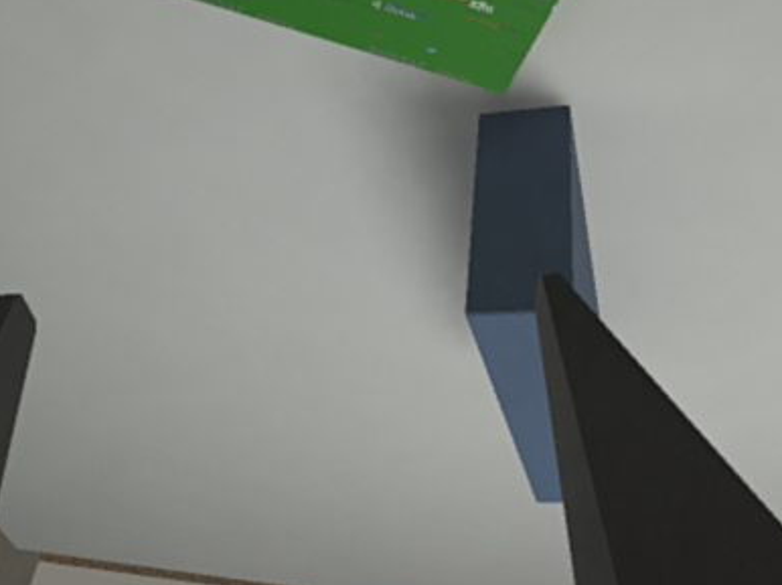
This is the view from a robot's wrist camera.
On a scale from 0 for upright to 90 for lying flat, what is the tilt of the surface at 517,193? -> 0 deg
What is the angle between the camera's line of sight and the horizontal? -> 31 deg
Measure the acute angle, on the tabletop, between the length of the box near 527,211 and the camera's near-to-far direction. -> 19 deg
